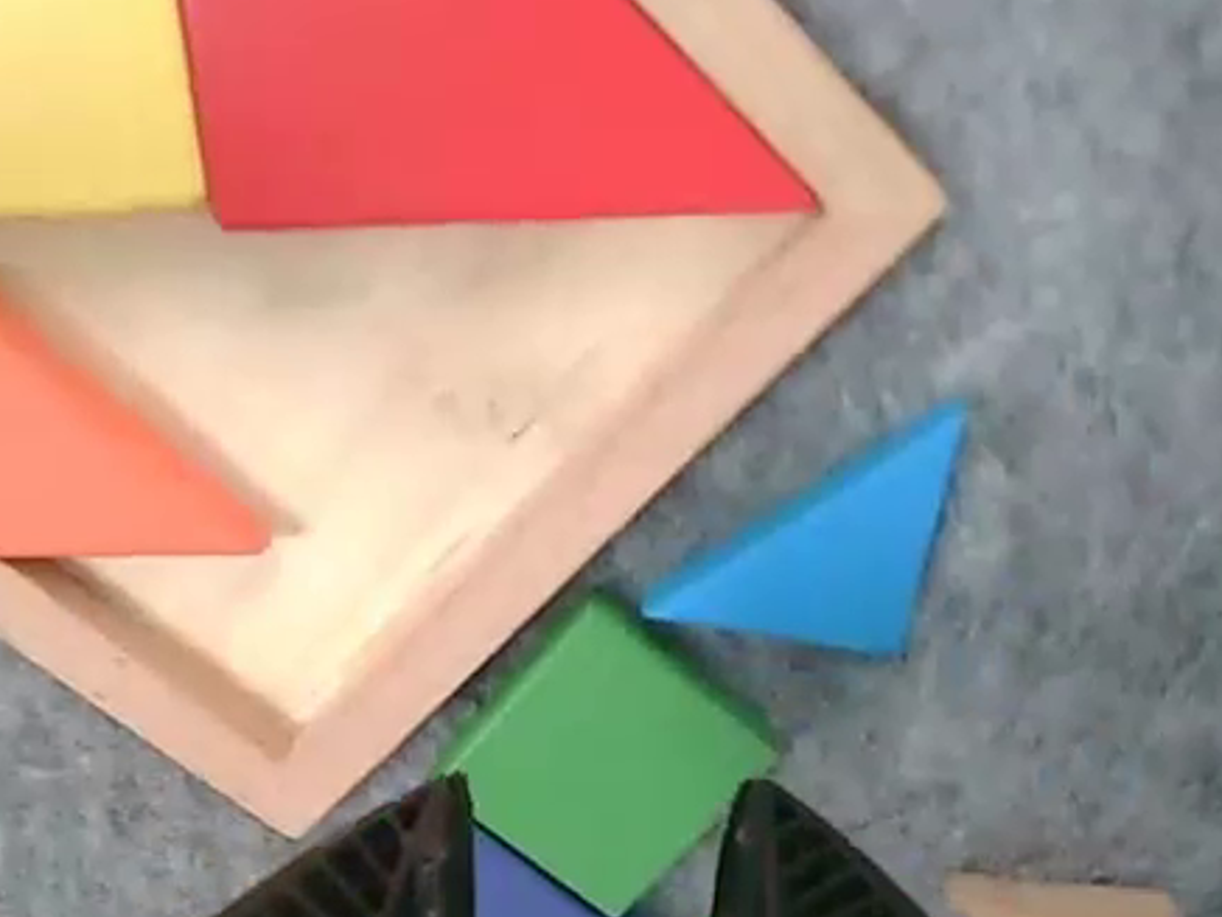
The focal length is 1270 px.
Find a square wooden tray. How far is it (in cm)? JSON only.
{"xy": [817, 262], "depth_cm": 15.1}
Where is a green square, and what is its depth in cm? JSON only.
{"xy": [609, 752], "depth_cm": 18.0}
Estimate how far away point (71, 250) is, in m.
0.159
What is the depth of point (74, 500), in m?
0.167
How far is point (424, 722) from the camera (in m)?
0.188
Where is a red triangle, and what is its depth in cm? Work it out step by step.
Position in the image: (455, 77)
Edge pixels: (195, 90), (705, 75)
Apparent size = √((705 - 195)² + (90 - 75)²) = 510 px
Physical size ≈ 5.7 cm
Depth = focal length × physical size / apparent size = 1270 × 5.7 / 510 = 14.2 cm
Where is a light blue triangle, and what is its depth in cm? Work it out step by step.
Position in the image: (828, 551)
Edge pixels: (797, 498), (896, 652)
Apparent size = √((896 - 797)² + (652 - 498)²) = 183 px
Physical size ≈ 2.5 cm
Depth = focal length × physical size / apparent size = 1270 × 2.5 / 183 = 17.3 cm
